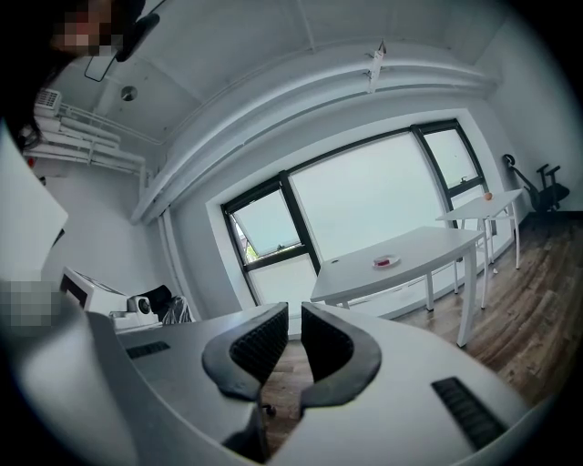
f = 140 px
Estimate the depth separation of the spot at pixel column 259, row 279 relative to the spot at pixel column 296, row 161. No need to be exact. Around 0.4 m deeper.
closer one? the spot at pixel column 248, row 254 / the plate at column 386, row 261 The closer one is the plate at column 386, row 261.
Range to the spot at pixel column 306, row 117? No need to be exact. 1.0 m.
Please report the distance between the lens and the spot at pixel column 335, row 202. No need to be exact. Around 1.4 m.
